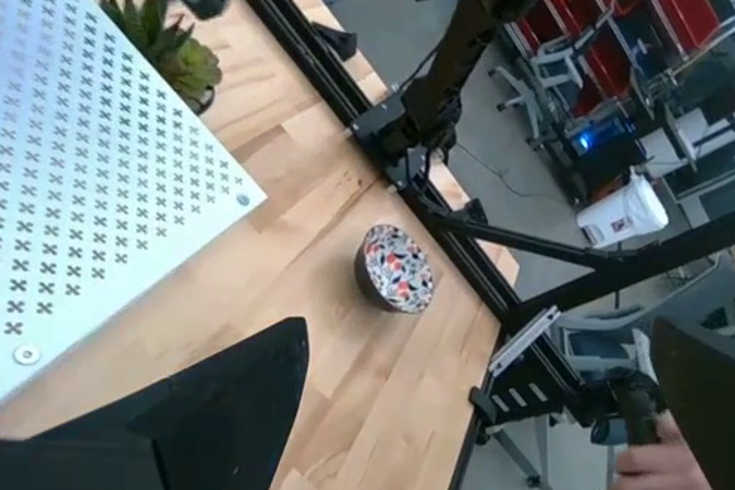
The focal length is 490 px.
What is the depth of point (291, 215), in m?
0.59
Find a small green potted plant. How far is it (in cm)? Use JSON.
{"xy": [183, 59], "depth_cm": 46.3}
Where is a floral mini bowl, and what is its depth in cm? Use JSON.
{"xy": [392, 267], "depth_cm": 66.8}
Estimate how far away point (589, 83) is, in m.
4.33
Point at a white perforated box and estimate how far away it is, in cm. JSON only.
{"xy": [105, 186], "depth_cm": 29.9}
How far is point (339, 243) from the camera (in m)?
0.64
